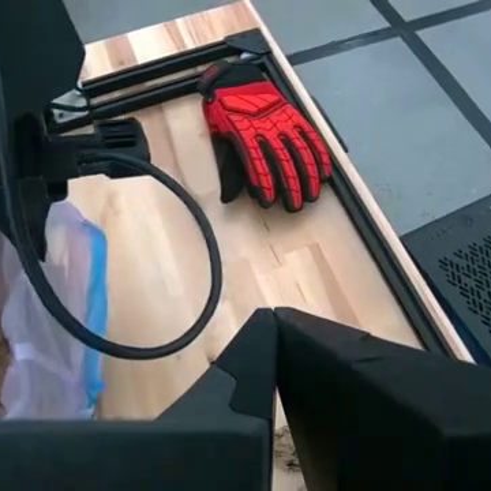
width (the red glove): 13.6 centimeters
